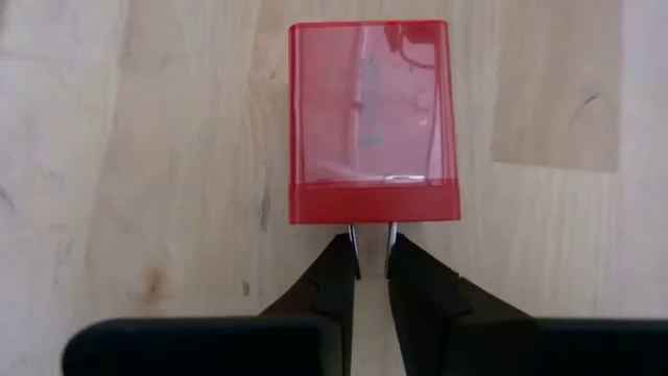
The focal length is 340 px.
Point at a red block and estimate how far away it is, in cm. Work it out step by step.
Location: (373, 119)
Opposite edges: (369, 21), (375, 221)
Size in pixels = sqrt((375 - 369)**2 + (221 - 21)**2) = 200 px
Actual size ~ 5.3 cm
Distance from the camera = focal length * actual size / size in pixels = 340 * 5.3 / 200 = 9.0 cm
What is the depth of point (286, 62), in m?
0.128
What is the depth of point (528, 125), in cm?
12.7
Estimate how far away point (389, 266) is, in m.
0.092
